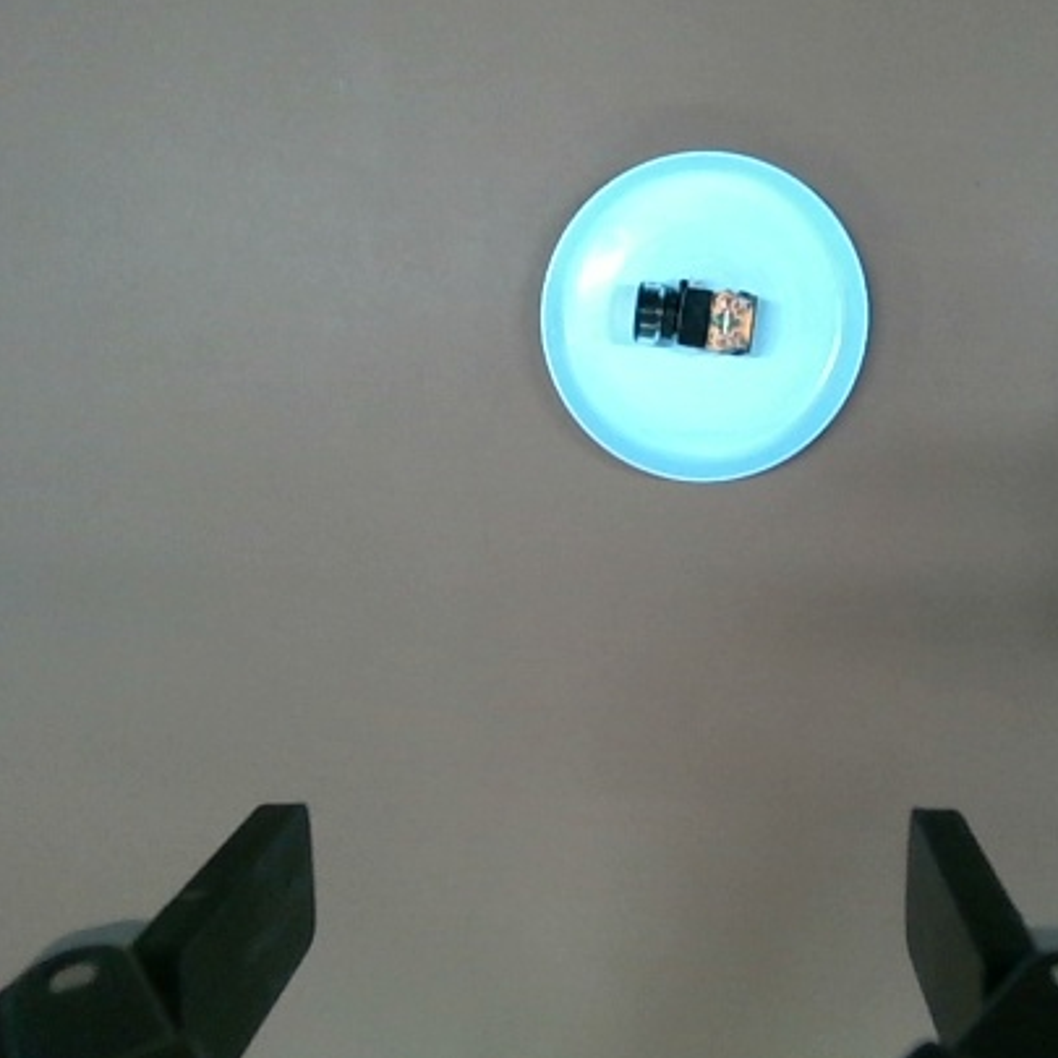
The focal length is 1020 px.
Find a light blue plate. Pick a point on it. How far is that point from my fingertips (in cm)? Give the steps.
Where the fingertips would meet: pixel (610, 864), depth ≈ 16.4 cm
Light blue plate: pixel (714, 220), depth ≈ 57.3 cm
Ahead = object depth - fingertip depth = 57.3 - 16.4 = 40.9 cm
Right of the fingertips ≈ 3.3 cm
Down from the fingertips ≈ -21.0 cm
Straight-line distance = √(ahead² + right² + down²) = √(40.9² + 3.3² + (-21.0)²) = 46.1 cm
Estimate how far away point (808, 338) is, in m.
0.583
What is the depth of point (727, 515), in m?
0.608
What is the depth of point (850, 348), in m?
0.578
